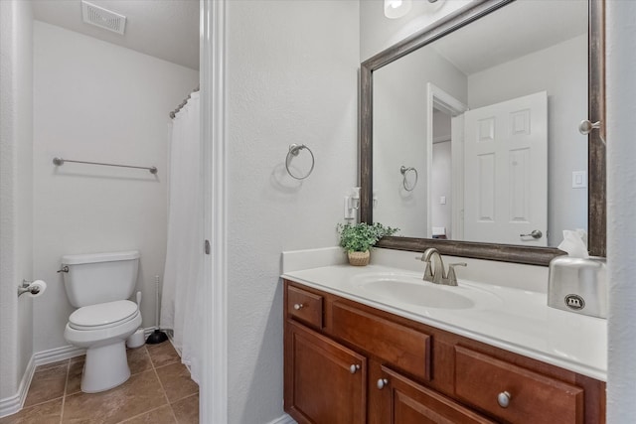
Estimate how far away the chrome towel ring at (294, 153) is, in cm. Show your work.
Edge pixels: (299, 144), (299, 180)
Actual size ≈ 17.3 cm
Apparent size = 180 − 144 = 36 px
Focal length ≈ 300 px
Depth = focal length × actual size / apparent size = 300 × 17.3 / 36 = 144.2 cm
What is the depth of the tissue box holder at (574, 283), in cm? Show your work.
Edge pixels: (588, 256), (588, 316)
Actual size ≈ 16.9 cm
Apparent size = 316 − 256 = 60 px
Depth = focal length × actual size / apparent size = 300 × 16.9 / 60 = 84.5 cm
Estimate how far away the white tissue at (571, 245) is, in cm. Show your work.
Edge pixels: (557, 247), (587, 247)
Actual size ≈ 9.3 cm
Apparent size = 587 − 557 = 30 px
Depth = focal length × actual size / apparent size = 300 × 9.3 / 30 = 93.0 cm
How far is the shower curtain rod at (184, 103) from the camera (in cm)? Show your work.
Edge pixels: (198, 87), (169, 118)
Actual size ≈ 31.1 cm
Apparent size = √((198 − 169)² + (118 − 87)²) = 42 px
Depth = focal length × actual size / apparent size = 300 × 31.1 / 42 = 222.1 cm
